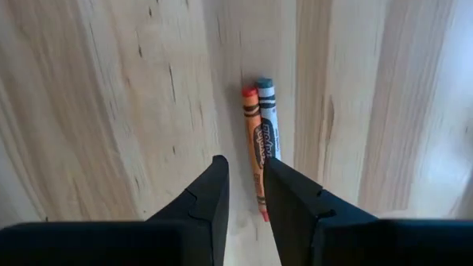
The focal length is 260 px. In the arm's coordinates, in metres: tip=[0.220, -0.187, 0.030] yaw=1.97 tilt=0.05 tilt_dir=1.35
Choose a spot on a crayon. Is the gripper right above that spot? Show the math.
Crayon: at (250, 102)
Spot straight below the gripper: (240, 128)
Offset right in the picture ~ 0.003 m
Offset up in the picture ~ 0.018 m
Picture right, in the arm's axes = (cos(yaw), sin(yaw)) = (cos(1.97), sin(1.97)) = (-0.389, 0.921)
Picture up, in the arm's axes = (-sin(yaw), cos(yaw)) = (-0.921, -0.389)
Move = offset right * picture right + offset up * picture up = 0.003 * (-0.389, 0.921) + 0.018 * (-0.921, -0.389) = (-0.018, -0.004) m
Target = tip + move = (0.220, -0.187) + (-0.018, -0.004) = (0.202, -0.191) m
Length of the move = sqrt((-0.018)**2 + (-0.004)**2) = 0.018 m
Lined up (within 0.02 m)? 0.018 < 0.02, so yes
